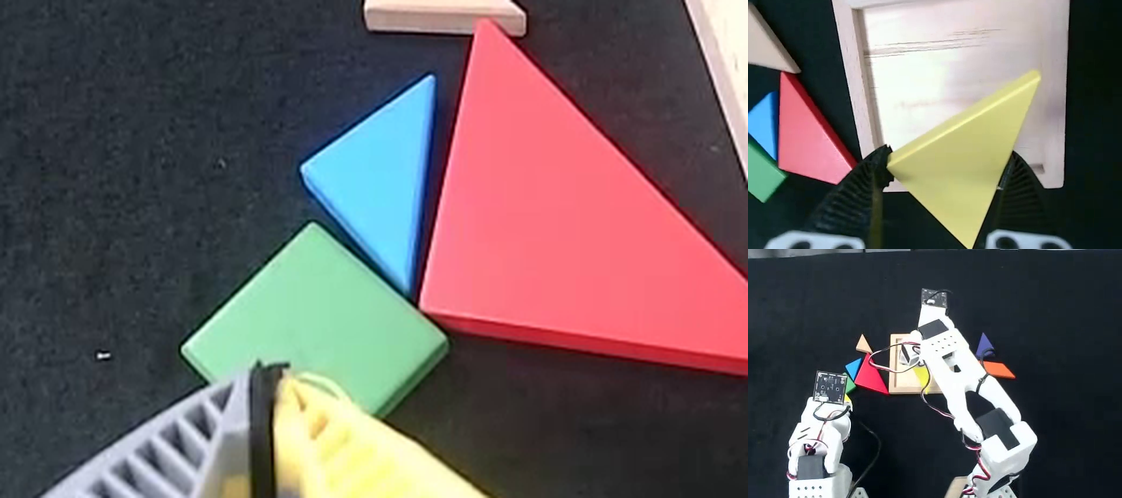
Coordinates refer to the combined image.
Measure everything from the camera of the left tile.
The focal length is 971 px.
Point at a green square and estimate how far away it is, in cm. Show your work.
Location: (317, 327)
Edge pixels: (247, 279), (384, 417)
Span in the image = √((384 − 247)² + (417 − 279)²) = 194 px
True span ≈ 3.5 cm
Distance from the camera = focal length × true span / span in the image = 971 × 3.5 / 194 = 17.5 cm
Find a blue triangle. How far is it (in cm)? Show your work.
Location: (378, 175)
Edge pixels: (302, 176), (428, 187)
Span in the image = √((428 − 302)² + (187 − 176)²) = 126 px
True span ≈ 2.4 cm
Distance from the camera = focal length × true span / span in the image = 971 × 2.4 / 126 = 18.5 cm
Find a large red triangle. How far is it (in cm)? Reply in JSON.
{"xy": [572, 244], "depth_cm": 16.8}
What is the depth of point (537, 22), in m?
0.197
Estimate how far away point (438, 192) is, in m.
0.185
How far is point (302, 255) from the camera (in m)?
0.175
